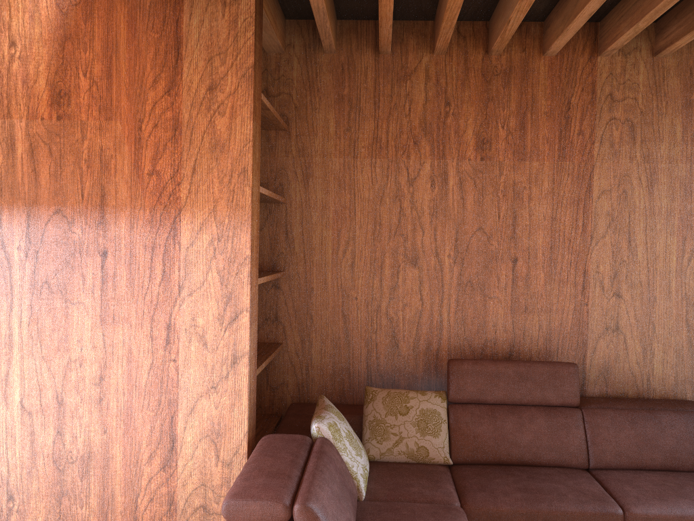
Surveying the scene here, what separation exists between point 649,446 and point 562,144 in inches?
59.5

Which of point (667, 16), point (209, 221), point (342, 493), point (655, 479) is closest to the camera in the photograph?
point (342, 493)

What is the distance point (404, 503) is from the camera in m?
2.33

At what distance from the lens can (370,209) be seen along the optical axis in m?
3.13

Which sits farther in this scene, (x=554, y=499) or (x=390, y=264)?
(x=390, y=264)

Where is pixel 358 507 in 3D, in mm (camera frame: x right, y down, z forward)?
(8, 926, 2284)

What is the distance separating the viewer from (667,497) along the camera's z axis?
2431 millimetres

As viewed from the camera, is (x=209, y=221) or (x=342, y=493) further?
(x=209, y=221)

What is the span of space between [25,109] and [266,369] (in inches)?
64.8

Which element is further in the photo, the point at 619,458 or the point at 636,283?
the point at 636,283

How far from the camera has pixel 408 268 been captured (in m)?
3.13

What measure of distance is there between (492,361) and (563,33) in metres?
1.56

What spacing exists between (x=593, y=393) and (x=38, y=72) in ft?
9.65

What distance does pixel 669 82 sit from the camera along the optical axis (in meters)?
3.05

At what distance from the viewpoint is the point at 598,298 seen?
310cm

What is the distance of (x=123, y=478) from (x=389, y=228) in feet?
5.51

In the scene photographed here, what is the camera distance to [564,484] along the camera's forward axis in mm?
2536

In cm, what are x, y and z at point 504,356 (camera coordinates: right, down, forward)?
(77, 48, 313)

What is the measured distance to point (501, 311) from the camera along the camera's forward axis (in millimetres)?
3120

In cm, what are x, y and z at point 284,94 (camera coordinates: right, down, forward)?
(-38, -88, 313)

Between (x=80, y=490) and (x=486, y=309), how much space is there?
2026mm

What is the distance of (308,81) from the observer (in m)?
3.12

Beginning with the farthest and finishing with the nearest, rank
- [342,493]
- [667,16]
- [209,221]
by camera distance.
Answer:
[667,16]
[209,221]
[342,493]
